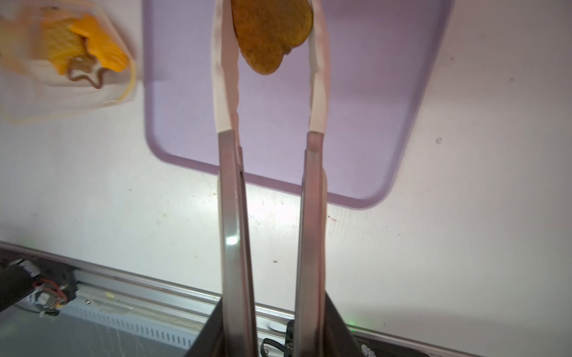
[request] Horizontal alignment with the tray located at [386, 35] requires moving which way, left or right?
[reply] Right
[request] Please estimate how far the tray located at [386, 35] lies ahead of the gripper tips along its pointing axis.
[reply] ~0.179 m
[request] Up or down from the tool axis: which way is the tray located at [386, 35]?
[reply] Up
